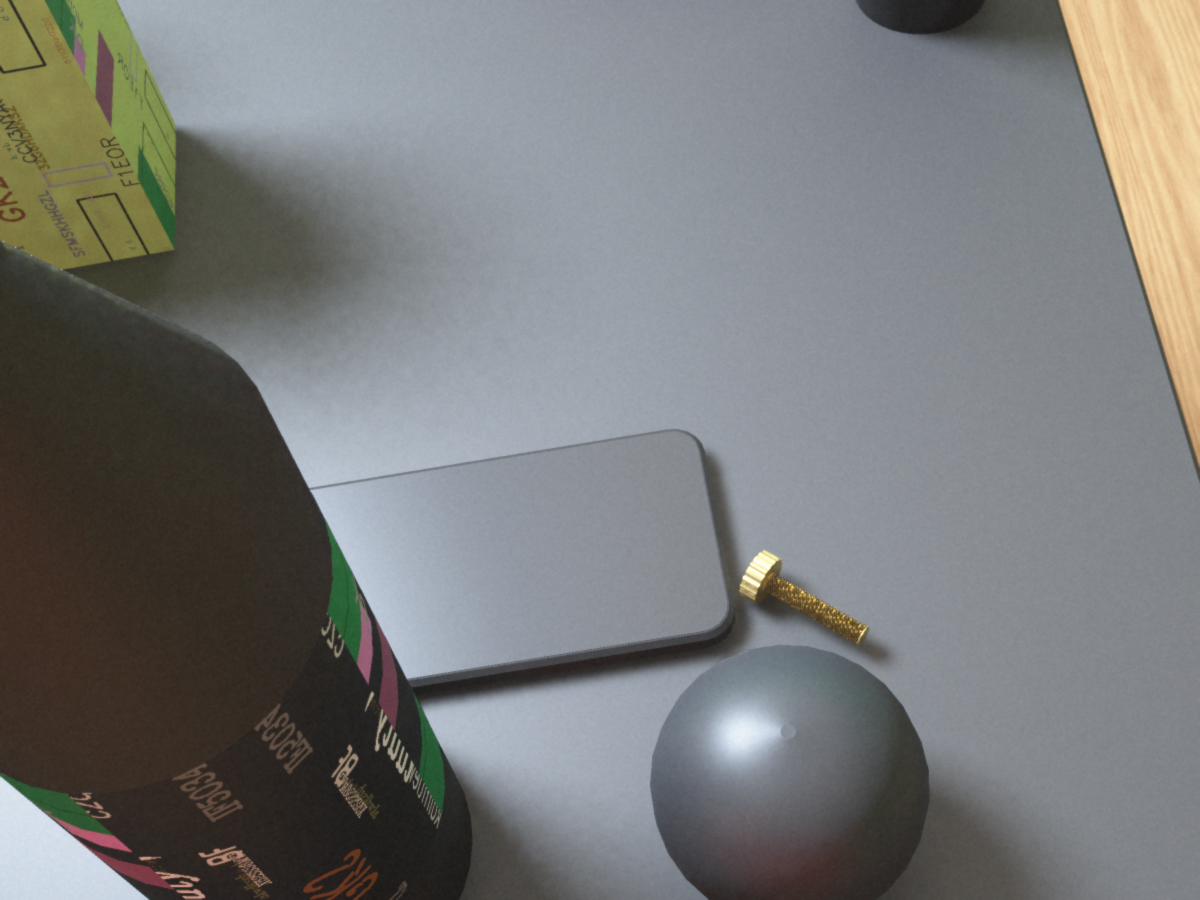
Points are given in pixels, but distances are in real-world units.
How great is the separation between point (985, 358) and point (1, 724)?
12.68 inches

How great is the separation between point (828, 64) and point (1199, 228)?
3.257ft

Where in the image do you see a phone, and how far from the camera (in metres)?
[539, 559], 0.448 metres

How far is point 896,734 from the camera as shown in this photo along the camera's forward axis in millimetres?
360

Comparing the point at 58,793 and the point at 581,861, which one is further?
the point at 581,861

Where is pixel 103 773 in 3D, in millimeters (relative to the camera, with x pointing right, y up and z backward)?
(-83, -54, -263)

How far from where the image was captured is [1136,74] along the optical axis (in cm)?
153.1

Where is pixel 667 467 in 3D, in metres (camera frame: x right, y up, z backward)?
(0.020, -0.005, -0.460)

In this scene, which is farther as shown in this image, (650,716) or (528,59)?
(528,59)

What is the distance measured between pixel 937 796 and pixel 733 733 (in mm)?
82

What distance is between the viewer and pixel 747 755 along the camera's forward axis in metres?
0.351

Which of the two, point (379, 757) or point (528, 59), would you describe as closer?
point (379, 757)

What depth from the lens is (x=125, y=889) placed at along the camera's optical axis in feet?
1.369

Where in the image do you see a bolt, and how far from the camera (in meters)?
[785,591], 0.433 meters

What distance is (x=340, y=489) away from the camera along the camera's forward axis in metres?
0.467

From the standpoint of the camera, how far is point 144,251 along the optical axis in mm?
533

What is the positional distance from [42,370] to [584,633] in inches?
9.30

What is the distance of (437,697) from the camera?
437mm

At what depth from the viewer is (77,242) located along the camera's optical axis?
1.722ft
